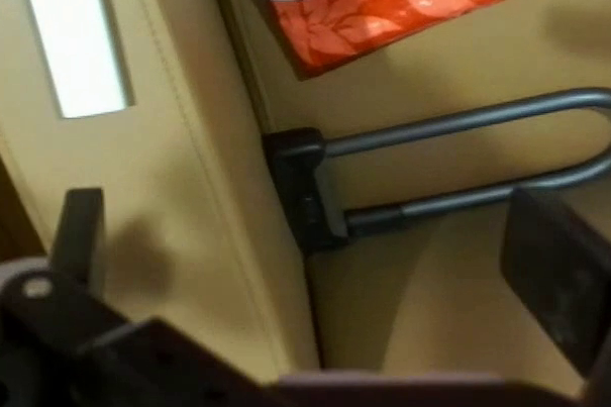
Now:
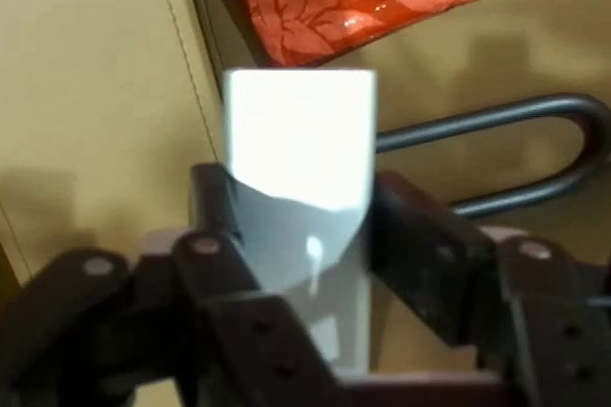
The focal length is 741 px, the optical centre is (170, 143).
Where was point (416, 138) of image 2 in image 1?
[446, 128]
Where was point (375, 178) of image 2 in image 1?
moved
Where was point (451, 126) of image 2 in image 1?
[473, 118]
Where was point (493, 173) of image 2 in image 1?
[519, 159]
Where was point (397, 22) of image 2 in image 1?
[414, 27]
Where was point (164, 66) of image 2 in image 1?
[158, 109]
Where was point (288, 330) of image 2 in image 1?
on the gripper
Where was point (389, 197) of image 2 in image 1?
on the gripper
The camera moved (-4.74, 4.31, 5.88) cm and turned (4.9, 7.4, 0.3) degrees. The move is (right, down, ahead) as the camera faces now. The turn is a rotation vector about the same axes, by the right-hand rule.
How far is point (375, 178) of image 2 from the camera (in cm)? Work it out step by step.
Match in image 1: it moved, so can't triangulate
Depth ≈ 16.2 cm
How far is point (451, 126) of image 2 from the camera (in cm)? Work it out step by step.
Match in image 1: (473, 118)
Lens distortion: small
With the camera's turn undone = (473, 118) rotated by (-4.9, -7.4, -0.3) degrees = (366, 180)
Parallax in x = 366 - 451 = -85 px
Pixels from centre = 366 - 170 = 196 px
Depth = (focal length × move right - pixels from centre × move ahead) / parallax = (741 × (-4.74) - 196 × 5.88) / (-85) = (-3512.34 - 1152.48) / (-85) = -4664.82 / (-85) = 54.9 cm
